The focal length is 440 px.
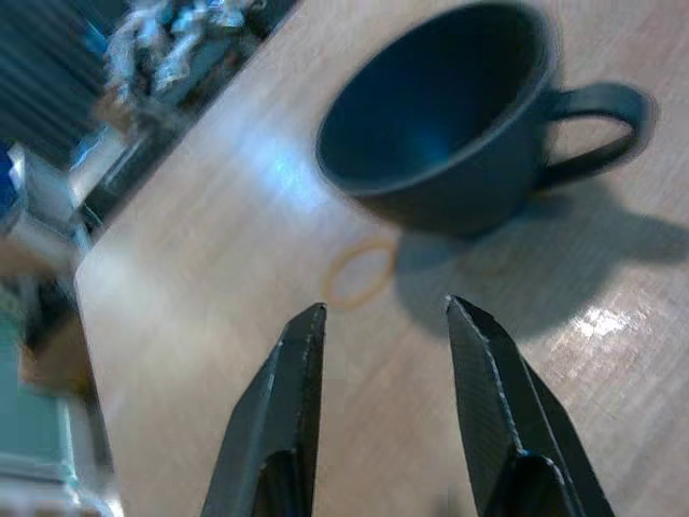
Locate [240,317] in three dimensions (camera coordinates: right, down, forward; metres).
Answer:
(-0.065, 0.036, 0.266)

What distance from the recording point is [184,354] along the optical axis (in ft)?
0.922

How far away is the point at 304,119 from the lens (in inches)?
13.95

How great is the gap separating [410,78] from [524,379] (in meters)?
0.167

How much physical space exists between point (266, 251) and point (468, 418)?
0.222 m

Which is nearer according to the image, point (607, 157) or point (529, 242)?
point (607, 157)

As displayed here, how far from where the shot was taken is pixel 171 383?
0.272m

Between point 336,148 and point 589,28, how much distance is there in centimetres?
14.6

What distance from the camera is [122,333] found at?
0.346 metres

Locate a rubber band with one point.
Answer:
(362, 273)

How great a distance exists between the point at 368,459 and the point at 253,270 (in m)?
0.153

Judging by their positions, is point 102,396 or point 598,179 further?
point 102,396

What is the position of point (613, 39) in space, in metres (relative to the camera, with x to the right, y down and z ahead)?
(0.127, -0.105, 0.206)

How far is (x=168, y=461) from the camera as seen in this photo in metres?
0.237

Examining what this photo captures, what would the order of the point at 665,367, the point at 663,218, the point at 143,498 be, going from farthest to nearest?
1. the point at 143,498
2. the point at 663,218
3. the point at 665,367

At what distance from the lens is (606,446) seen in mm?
127

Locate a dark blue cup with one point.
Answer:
[452, 117]

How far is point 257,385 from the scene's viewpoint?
7.5 centimetres

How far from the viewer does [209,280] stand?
312mm
